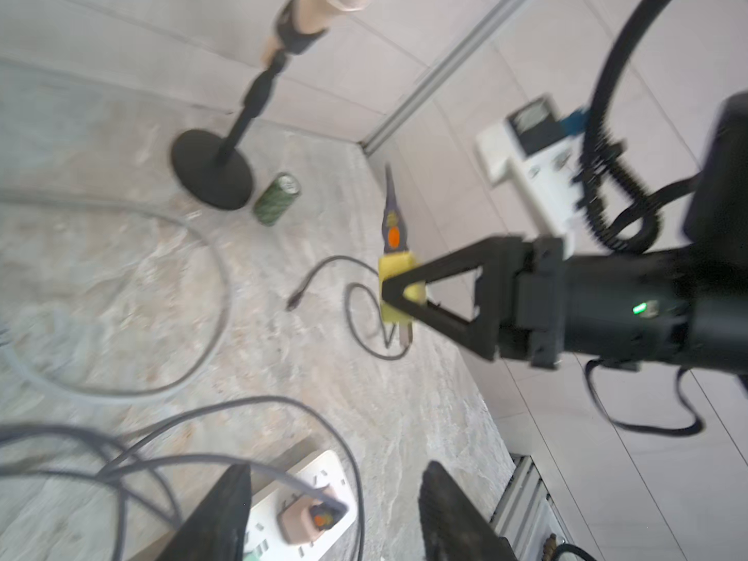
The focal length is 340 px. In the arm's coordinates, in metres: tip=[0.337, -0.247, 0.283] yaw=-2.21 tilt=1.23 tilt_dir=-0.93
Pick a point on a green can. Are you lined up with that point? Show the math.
Green can: pixel (276, 199)
Spot straight below the gripper: (114, 530)
Offset right in the picture ≈ 0.062 m
Offset up in the picture ≈ 0.339 m
Picture right, in the arm's axes = (cos(yaw), sin(yaw)) = (cos(-2.21), sin(-2.21)) = (-0.597, -0.803)
Picture up, in the arm's axes = (-sin(yaw), cos(yaw)) = (0.803, -0.597)
Move = offset right · picture right + offset up · picture up = 0.062 · (-0.597, -0.803) + 0.339 · (0.803, -0.597) = (0.235, -0.252) m
Target = tip + move = (0.337, -0.247) + (0.235, -0.252) = (0.572, -0.499) m
Distance to move = √(0.235² + (-0.252)²) = 0.345 m
Lined up (within 0.02 m)? 0.345 ≥ 0.02, so no
